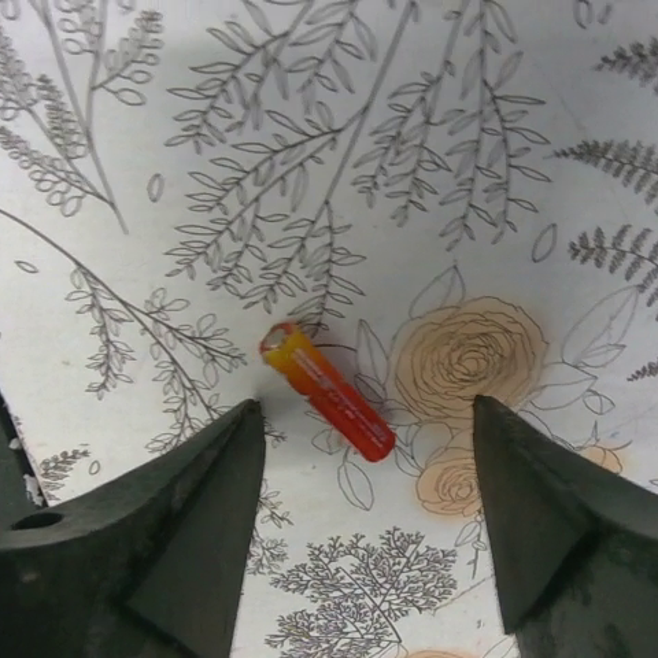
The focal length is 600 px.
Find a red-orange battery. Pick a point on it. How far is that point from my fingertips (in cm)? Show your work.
Where the fingertips would meet: pixel (367, 408), depth ≈ 14.9 cm
Red-orange battery: pixel (289, 352), depth ≈ 13.7 cm
Ahead = object depth - fingertip depth = 13.7 - 14.9 = -1.2 cm
Right of the fingertips ≈ -1.8 cm
Down from the fingertips ≈ -1.4 cm
Straight-line distance = √(ahead² + right² + down²) = √((-1.2)² + (-1.8)² + (-1.4)²) = 2.6 cm
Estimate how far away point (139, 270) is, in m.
0.13
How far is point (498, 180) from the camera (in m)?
0.12
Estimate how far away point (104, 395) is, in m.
0.14
